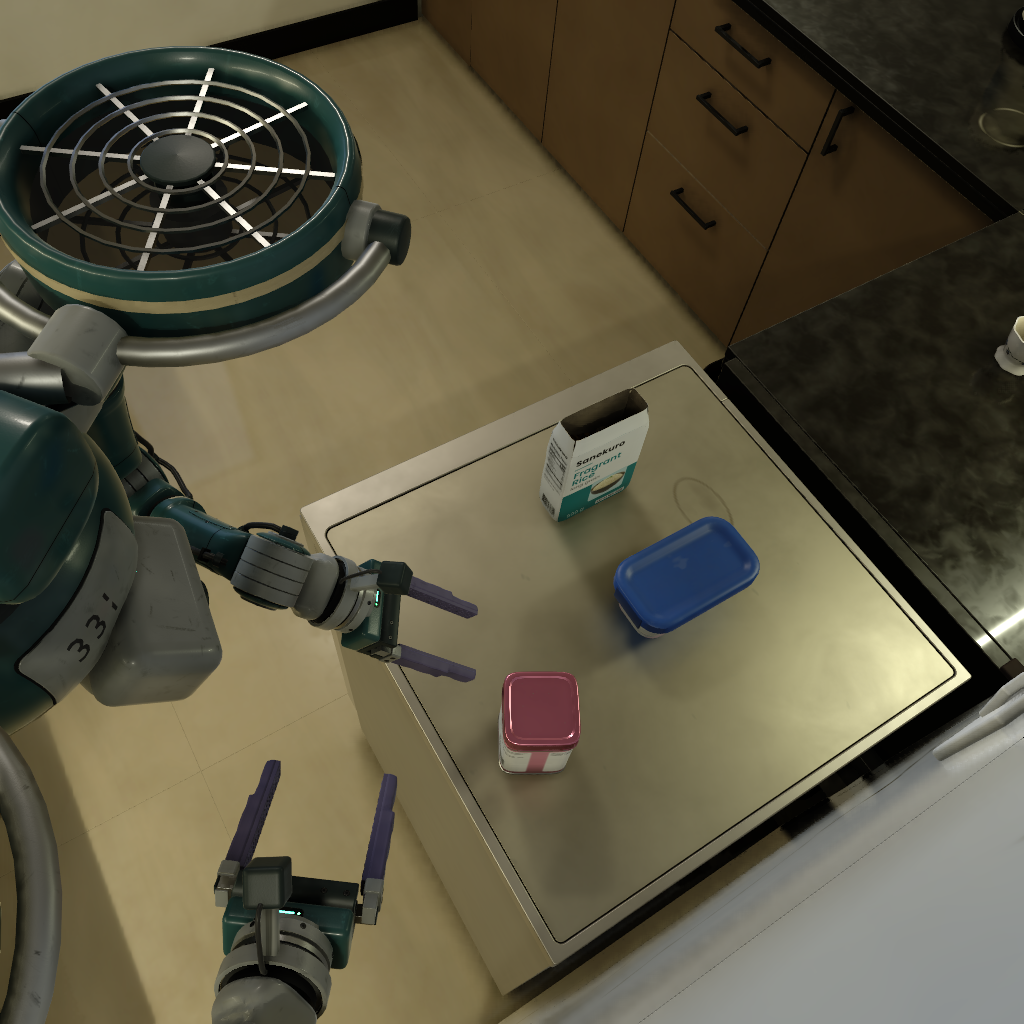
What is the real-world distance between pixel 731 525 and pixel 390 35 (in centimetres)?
268.0

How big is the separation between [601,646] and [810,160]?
4.384ft

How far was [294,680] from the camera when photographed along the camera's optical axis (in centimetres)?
187.6

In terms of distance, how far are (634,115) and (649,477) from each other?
1529mm

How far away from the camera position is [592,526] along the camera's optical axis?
1135 millimetres

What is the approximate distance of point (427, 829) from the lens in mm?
1475

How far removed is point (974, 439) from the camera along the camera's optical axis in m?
1.248

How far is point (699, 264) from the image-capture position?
7.743ft

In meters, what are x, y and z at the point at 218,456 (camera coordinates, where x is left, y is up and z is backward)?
(0.710, 0.134, -2.146)

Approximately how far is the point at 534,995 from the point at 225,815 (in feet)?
2.213

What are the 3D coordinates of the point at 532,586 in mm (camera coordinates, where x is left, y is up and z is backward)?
(-25, -91, -1086)

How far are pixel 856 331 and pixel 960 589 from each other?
1.413ft

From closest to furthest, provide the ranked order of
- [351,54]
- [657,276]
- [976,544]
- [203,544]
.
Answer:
[203,544], [976,544], [657,276], [351,54]

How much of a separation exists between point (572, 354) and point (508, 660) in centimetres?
148.8

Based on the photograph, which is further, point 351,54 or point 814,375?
point 351,54

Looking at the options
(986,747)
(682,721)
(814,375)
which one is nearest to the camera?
(986,747)

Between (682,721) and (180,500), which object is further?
(682,721)

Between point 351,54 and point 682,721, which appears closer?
point 682,721

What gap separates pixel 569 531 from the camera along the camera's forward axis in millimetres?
1129

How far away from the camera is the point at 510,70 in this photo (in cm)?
276.8

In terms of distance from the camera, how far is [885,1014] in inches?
6.09

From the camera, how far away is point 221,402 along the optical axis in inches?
87.68

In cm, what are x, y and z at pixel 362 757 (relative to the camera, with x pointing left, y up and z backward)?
(30.4, -49.9, -180.5)
